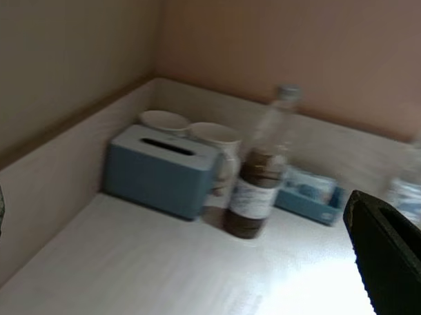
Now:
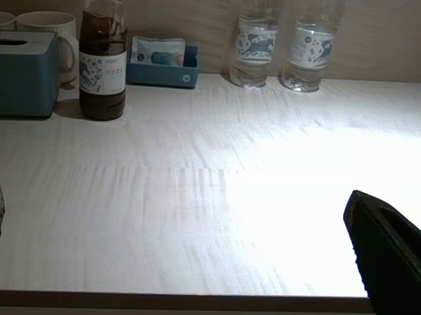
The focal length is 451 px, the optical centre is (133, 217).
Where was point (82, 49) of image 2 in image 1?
[241, 174]
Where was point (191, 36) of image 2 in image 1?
[343, 178]
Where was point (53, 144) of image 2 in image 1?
[191, 248]
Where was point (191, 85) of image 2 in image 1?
[329, 223]
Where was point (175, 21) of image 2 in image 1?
[331, 161]
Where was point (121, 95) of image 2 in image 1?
[262, 220]
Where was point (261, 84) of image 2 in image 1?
hidden
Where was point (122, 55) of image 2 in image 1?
[273, 189]
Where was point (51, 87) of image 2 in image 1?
[203, 197]
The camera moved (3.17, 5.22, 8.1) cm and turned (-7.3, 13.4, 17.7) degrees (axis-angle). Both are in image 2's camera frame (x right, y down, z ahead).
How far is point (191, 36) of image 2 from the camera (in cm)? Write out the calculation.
Match in image 1: (343, 178)
Lens distortion: small
Corrected for the turn = (343, 178) rotated by (7.3, -13.4, -17.7) degrees = (202, 81)
Parallax in y = 81 - 36 = 45 px
Pixels from centre = 81 - 217 = -136 px
Depth = (focal length * move down - pixels from centre * move ahead) / parallax = (451 * 5.22 - (-136) * 8.1) / 45 = (2354.22 - (-1101.6)) / 45 = 3455.82 / 45 = 76.8 cm
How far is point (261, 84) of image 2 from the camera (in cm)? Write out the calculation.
Match in image 1: hidden, so can't triangulate
Depth: about 75.9 cm
